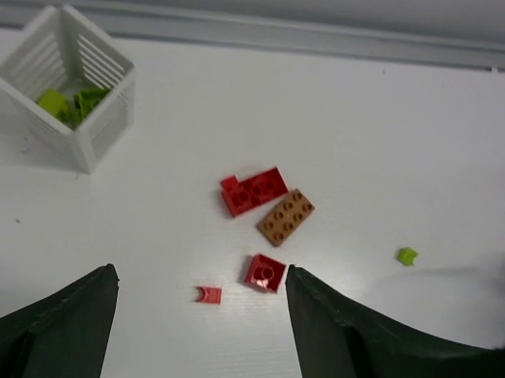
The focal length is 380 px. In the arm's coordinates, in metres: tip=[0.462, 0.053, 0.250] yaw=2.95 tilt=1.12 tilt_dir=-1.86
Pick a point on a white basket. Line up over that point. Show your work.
White basket: pixel (64, 54)
Where the gripper would land: (160, 303)
Error right in the picture: about -0.098 m
Error up in the picture: about 0.219 m
Picture right, in the arm's axes = (cos(yaw), sin(yaw)) = (cos(2.95), sin(2.95)) = (-0.982, 0.190)
Picture up, in the arm's axes = (-sin(yaw), cos(yaw)) = (-0.190, -0.982)
Move = error right * picture right + error up * picture up = -0.098 * (-0.982, 0.190) + 0.219 * (-0.190, -0.982) = (0.055, -0.234) m
Target = tip + move = (0.462, 0.053) + (0.055, -0.234) = (0.517, -0.181) m
Length of the move = sqrt(0.055^2 + (-0.234)^2) = 0.240 m
Lined up before moving (within 0.02 m)? 0.240 >= 0.02, so no
